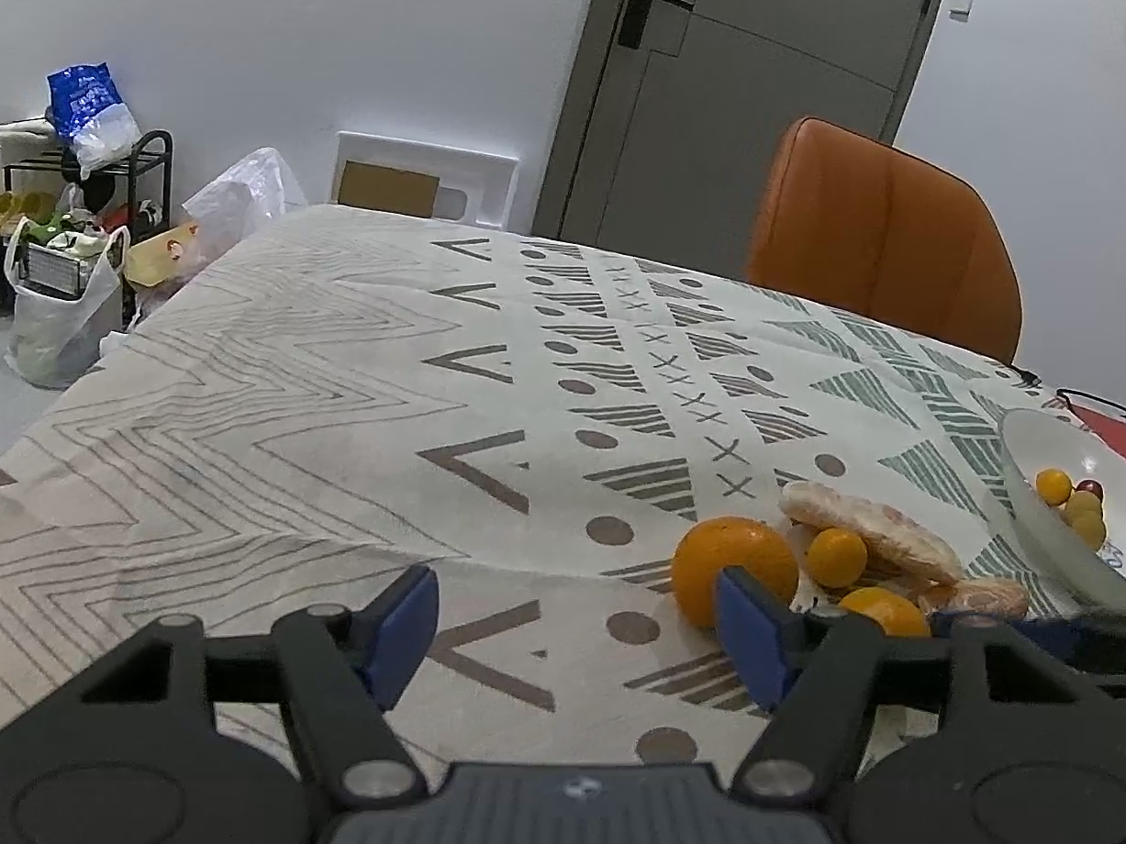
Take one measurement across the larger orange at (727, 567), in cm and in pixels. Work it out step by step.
Actual size ≈ 4.0 cm
Edges: (672, 585), (790, 548)
Size in the image = √((790 − 672)² + (585 − 548)²) = 124 px
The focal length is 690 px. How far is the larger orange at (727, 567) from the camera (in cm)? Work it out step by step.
Distance from the camera = focal length × actual size / size in the image = 690 × 4.0 / 124 = 22.3 cm
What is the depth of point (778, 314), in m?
0.51
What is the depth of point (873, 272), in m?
0.84
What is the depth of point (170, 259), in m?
1.33
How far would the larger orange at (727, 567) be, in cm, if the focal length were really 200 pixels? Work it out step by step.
Distance from the camera = focal length × actual size / size in the image = 200 × 4.0 / 124 = 6.5 cm
